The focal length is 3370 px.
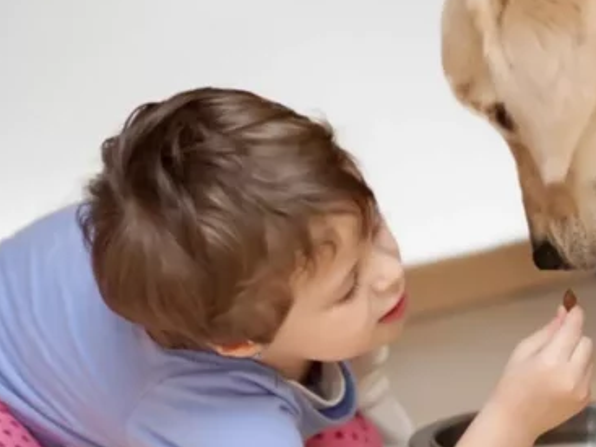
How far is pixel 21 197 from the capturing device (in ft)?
18.2

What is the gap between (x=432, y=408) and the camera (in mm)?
5558

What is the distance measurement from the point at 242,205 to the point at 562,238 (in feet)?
1.88

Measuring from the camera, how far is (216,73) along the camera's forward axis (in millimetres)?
5994

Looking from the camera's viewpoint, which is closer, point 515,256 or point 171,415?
point 171,415

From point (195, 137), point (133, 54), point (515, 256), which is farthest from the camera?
point (515, 256)

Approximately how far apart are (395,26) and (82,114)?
3.19ft

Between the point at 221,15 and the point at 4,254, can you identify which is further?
the point at 221,15

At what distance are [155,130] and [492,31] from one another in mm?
403

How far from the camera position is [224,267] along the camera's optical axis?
12.1ft

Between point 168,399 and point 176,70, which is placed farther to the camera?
point 176,70

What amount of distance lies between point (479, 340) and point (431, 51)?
0.58m

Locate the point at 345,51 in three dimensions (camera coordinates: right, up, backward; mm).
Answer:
(88, 322, -6312)

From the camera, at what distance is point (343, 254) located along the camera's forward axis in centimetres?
382

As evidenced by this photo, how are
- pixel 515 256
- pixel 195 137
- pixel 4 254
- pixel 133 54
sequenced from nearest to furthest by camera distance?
pixel 195 137
pixel 4 254
pixel 133 54
pixel 515 256

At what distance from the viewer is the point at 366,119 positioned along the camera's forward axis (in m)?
6.44

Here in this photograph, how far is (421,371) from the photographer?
605 cm

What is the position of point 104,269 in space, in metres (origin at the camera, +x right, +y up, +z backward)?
(-0.22, -0.05, -3.81)

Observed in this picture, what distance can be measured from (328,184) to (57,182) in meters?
1.89

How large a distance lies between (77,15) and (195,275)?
197cm

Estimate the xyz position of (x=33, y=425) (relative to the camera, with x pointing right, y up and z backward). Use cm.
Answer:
(-34, -26, -430)

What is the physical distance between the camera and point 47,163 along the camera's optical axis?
5598 millimetres

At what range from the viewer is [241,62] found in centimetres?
605
